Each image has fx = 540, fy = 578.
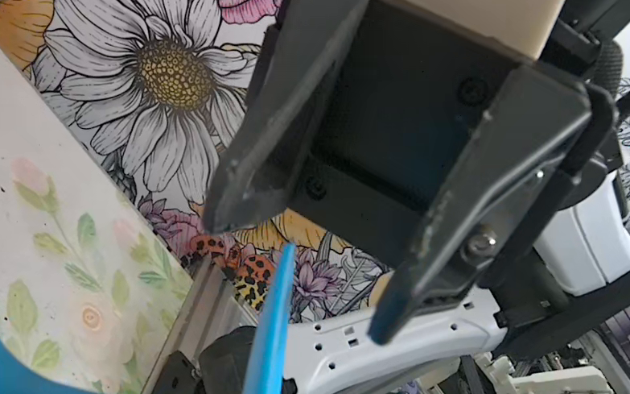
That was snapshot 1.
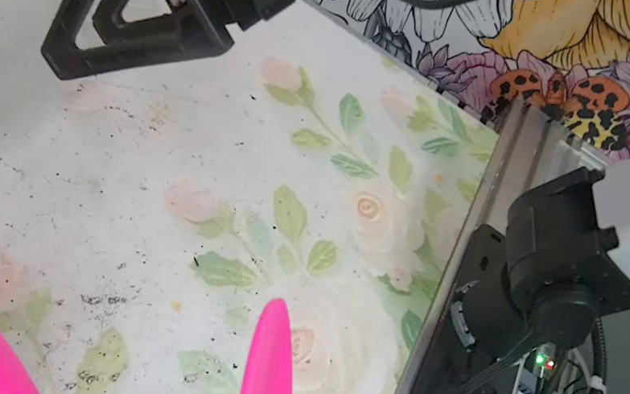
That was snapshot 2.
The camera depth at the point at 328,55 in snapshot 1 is 14.2 centimeters.
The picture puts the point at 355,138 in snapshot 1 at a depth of 18.0 centimeters.
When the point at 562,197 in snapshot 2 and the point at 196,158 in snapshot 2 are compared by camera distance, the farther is the point at 196,158 in snapshot 2.
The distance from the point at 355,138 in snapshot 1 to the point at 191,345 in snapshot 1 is 51.6 centimeters.
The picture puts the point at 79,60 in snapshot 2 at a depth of 21.7 centimeters.
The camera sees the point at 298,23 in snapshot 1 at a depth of 14.4 centimeters.
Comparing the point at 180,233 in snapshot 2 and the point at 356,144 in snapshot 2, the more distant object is the point at 356,144 in snapshot 2.
